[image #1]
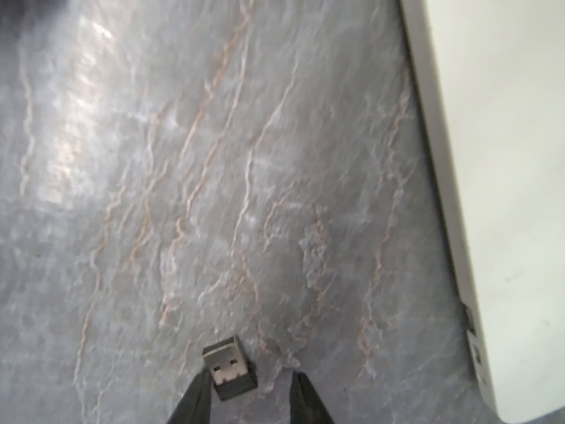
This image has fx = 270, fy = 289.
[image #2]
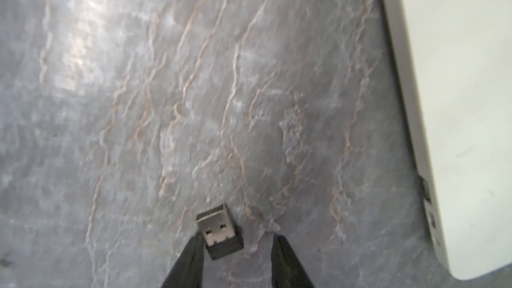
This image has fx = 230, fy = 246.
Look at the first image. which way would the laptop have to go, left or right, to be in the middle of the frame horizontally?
left

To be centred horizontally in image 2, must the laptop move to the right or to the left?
left

